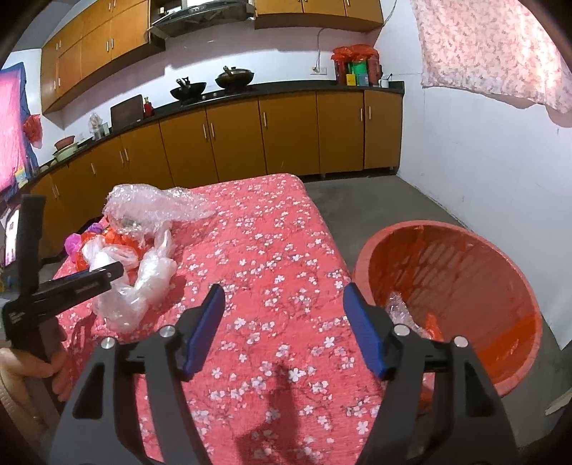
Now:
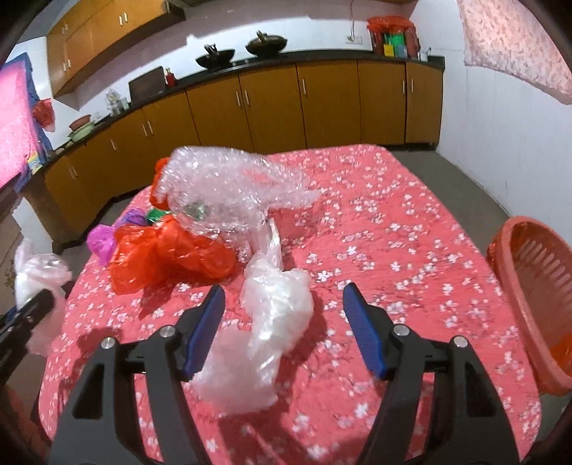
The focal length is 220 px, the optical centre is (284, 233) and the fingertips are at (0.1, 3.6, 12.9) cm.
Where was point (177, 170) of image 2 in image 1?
[116, 197]
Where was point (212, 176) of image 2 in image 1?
[139, 201]
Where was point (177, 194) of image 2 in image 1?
[113, 212]
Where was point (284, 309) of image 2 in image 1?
[148, 274]
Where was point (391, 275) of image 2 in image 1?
[236, 267]
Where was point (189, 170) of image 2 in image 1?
[124, 197]
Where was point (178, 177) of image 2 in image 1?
[116, 202]
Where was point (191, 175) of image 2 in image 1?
[125, 200]
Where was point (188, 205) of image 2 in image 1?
[120, 219]
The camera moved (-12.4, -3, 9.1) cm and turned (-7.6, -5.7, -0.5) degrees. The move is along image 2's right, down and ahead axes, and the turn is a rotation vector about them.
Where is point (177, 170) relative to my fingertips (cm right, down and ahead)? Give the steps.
In image 1: (116, 197)
Lens distortion: too large to triangulate
Depth by eye ≈ 15.8 cm
Right of the camera ≈ -8.7 cm
Down from the camera ≈ -5.1 cm
Offset = (right, down, depth) - fingertips = (-8.7, -5.1, 15.8) - (0.1, 3.6, 12.9) = (-8.8, -8.7, 2.9) cm
Between the fingers? no
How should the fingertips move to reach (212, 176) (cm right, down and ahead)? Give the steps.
In image 1: (139, 201)
Lens distortion: too large to triangulate
Depth by eye ≈ 16.3 cm
Right of the camera ≈ -5.7 cm
Down from the camera ≈ -4.5 cm
Offset = (right, down, depth) - fingertips = (-5.7, -4.5, 16.3) - (0.1, 3.6, 12.9) = (-5.8, -8.1, 3.4) cm
Between the fingers? no
